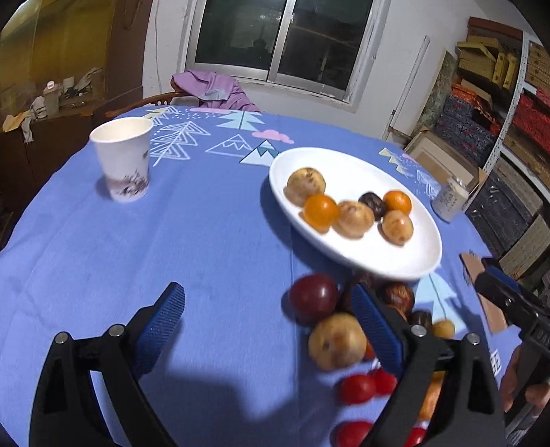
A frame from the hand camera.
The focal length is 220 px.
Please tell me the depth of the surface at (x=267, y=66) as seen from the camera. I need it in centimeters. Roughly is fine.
115 cm
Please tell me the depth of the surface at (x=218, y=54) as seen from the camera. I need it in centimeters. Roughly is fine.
107 cm
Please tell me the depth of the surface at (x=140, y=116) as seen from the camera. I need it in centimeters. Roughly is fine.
39 cm
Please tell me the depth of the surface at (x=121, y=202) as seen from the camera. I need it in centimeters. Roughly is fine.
21 cm
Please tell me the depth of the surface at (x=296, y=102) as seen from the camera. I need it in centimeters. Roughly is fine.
124 cm
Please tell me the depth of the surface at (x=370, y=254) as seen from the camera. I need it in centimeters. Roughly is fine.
23 cm
